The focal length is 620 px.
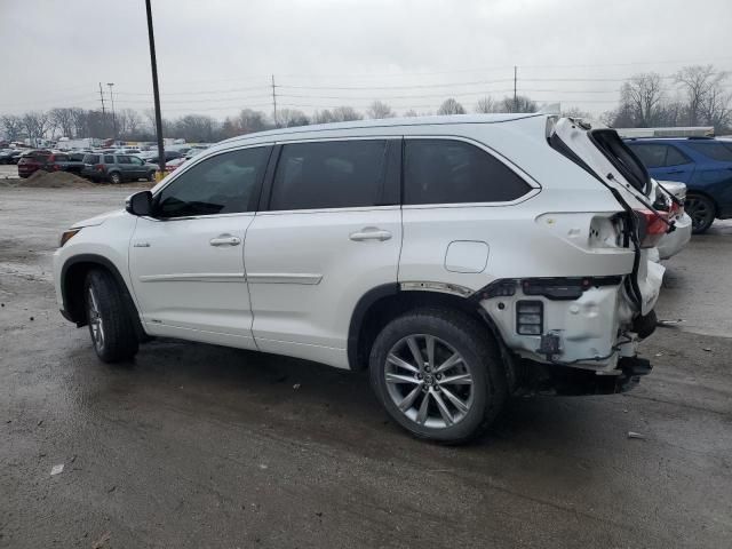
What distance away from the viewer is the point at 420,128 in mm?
3738

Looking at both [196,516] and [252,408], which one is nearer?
[196,516]

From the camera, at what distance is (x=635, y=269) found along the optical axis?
3283mm

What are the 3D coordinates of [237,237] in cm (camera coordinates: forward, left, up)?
(419, 87, 25)

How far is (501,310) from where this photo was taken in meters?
3.30

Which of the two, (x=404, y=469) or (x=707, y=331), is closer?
(x=404, y=469)

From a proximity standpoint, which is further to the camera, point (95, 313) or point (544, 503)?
point (95, 313)

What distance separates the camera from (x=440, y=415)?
12.2 feet

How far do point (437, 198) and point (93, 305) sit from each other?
3.28m

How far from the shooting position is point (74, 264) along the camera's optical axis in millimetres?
5172

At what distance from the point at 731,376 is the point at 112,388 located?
467 cm

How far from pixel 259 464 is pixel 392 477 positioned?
769 millimetres

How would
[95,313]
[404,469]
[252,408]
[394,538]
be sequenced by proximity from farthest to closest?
[95,313]
[252,408]
[404,469]
[394,538]

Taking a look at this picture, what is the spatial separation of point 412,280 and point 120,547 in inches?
76.8

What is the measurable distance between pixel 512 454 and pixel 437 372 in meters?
0.64

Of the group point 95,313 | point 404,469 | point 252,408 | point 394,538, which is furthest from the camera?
point 95,313

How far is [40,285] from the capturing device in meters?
8.50

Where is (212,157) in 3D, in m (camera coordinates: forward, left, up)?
(4.56, 1.13, 0.86)

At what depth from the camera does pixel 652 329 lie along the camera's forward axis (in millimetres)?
3771

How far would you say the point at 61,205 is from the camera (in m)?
21.3

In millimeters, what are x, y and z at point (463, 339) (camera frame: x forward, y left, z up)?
(3434, -540, -357)

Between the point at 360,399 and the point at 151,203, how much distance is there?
215cm

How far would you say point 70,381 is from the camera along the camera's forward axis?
16.1 feet
